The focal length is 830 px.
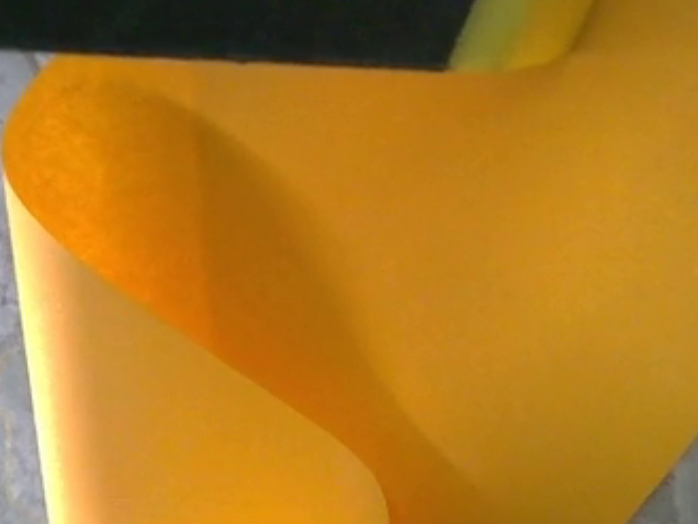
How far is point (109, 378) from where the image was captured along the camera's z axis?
0.11m

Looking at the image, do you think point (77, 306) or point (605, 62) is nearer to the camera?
point (605, 62)

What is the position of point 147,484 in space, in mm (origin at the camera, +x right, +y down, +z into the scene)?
(-26, 28, 106)

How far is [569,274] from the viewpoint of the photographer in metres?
0.09

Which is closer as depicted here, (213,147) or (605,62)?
(605,62)

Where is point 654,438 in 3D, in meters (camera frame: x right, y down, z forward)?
(0.033, 0.019, 0.089)

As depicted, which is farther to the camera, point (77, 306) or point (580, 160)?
point (77, 306)

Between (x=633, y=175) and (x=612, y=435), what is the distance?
0.094ft

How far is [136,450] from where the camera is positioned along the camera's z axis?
10.7 centimetres

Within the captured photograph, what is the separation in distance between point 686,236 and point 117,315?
0.07 meters

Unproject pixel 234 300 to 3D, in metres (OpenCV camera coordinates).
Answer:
(-0.015, 0.005, 0.109)

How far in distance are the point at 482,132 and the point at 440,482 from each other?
0.04 metres

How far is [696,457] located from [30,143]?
0.10 metres

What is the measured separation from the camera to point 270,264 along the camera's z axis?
107 millimetres

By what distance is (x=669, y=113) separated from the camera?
3.38 inches

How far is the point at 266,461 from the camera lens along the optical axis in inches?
4.03

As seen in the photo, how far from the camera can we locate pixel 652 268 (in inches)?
3.44

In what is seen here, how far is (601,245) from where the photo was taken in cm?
8.9

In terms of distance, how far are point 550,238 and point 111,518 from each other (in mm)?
66

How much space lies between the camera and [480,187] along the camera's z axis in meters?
0.10
